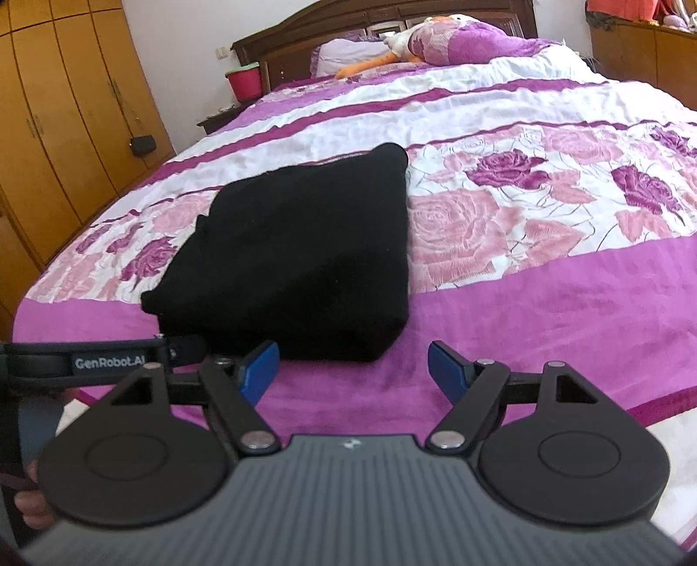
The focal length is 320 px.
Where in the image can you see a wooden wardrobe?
[57, 130]

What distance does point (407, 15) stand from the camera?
63.11 inches

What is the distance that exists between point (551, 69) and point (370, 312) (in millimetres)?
934

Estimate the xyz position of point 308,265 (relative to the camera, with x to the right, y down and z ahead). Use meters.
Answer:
(-0.025, -0.003, 0.183)

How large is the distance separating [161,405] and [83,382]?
3.70 inches

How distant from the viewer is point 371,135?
0.48 metres

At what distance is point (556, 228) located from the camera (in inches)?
8.41

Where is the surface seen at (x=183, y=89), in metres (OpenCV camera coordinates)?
(-1.380, -1.483, 2.080)

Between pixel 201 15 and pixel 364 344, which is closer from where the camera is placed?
pixel 364 344

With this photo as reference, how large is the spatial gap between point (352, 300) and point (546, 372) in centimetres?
11.1

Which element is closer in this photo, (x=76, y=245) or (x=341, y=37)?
(x=76, y=245)

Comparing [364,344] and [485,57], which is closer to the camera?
[364,344]

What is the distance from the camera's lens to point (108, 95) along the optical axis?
163.1cm

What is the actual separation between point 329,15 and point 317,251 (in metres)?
2.22

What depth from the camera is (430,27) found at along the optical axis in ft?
3.21

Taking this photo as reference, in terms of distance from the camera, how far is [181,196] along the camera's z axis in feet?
1.75

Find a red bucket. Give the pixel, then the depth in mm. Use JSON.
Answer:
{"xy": [244, 82], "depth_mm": 1849}

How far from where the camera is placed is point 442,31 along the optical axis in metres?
0.94

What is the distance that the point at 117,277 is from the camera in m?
0.35
